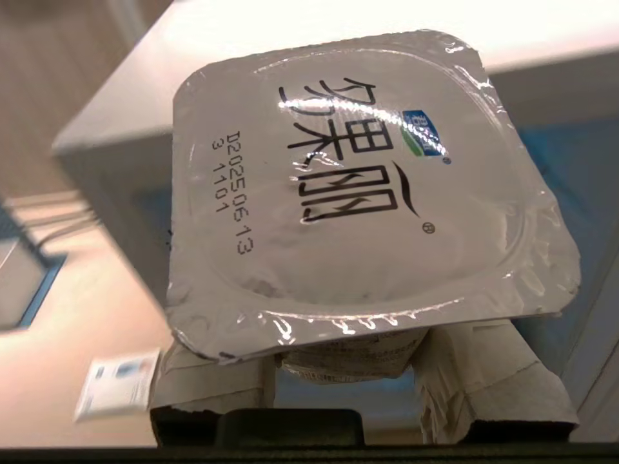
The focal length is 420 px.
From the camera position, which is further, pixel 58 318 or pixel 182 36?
pixel 58 318

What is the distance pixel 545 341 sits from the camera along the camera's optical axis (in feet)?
1.383

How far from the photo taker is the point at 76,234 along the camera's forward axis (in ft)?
3.221

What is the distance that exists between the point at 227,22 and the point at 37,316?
2.368 feet

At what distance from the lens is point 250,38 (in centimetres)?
33.2

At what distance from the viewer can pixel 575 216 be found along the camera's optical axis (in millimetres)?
316

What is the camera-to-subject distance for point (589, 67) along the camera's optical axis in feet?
0.674

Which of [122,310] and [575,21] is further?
[122,310]

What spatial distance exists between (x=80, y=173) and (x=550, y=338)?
1.397 ft

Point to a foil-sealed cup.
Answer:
(364,193)

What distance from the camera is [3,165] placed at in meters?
1.012

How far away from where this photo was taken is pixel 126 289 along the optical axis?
2.667 ft

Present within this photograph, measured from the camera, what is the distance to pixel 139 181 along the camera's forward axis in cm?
26.2

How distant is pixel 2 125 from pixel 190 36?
82.3 cm

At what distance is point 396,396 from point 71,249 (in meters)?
0.796

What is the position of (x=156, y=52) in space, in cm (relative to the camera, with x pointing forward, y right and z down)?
(34.1, -12.6, -14.7)

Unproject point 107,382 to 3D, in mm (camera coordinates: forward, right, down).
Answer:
(658, -323, 240)

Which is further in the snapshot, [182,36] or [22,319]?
[22,319]
